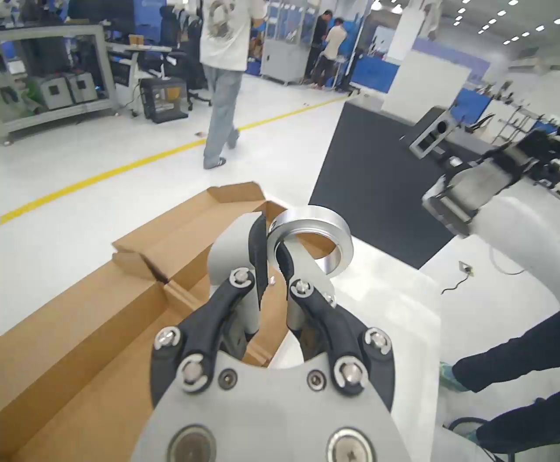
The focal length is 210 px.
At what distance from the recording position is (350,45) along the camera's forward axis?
16.033 ft

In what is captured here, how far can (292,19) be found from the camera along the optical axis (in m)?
4.325

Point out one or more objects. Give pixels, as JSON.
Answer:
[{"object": "large ring", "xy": [306, 217]}]

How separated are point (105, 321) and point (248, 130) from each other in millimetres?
2936

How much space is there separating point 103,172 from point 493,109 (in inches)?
297.22

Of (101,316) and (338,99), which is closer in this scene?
(101,316)

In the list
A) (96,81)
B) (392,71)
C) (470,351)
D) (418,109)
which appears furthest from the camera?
(392,71)

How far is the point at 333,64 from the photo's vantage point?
5.024 metres

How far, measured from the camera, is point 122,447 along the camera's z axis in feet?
0.796

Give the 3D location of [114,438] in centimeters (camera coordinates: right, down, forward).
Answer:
(-20.9, 27.0, 24.7)

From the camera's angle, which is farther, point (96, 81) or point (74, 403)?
point (96, 81)

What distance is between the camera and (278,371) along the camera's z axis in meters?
0.061

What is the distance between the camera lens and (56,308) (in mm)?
399

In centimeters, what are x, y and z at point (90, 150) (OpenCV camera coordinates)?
(-168.1, -77.3, 183.4)

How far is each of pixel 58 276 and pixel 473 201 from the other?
162.3 cm

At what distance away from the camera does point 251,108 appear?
3468mm

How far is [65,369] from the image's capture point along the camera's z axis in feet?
0.835

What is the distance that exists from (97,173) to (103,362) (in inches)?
75.20
